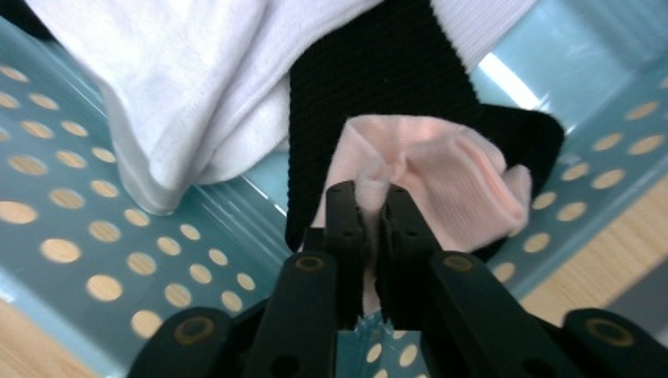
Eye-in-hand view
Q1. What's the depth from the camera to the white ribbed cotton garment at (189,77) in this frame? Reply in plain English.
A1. The white ribbed cotton garment at (189,77) lies at roughly 12.0 cm from the camera.

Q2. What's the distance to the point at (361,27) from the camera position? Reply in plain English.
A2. Measured from the camera, the point at (361,27) is 12.0 cm away.

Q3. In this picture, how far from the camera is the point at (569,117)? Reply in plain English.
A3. The point at (569,117) appears at a camera distance of 14.2 cm.

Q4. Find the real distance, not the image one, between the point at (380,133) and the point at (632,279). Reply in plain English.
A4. Taking depth into account, the point at (380,133) and the point at (632,279) are 14.1 cm apart.

